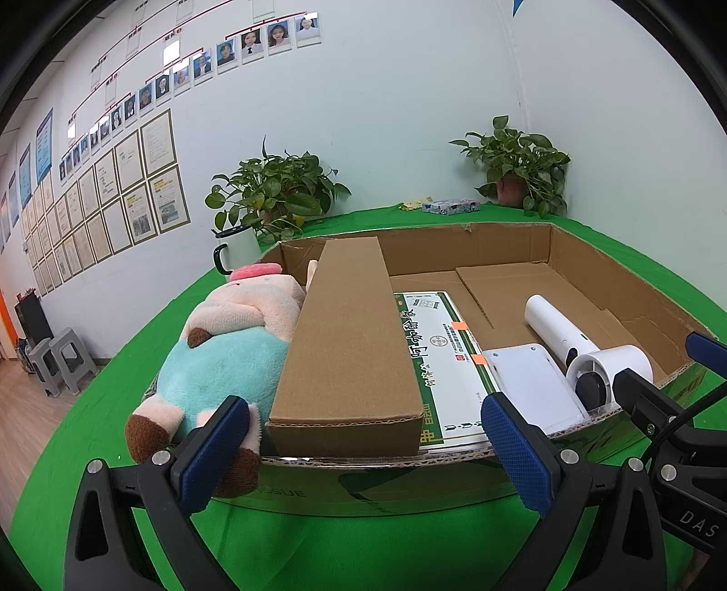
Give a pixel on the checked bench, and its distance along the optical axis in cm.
not in this picture
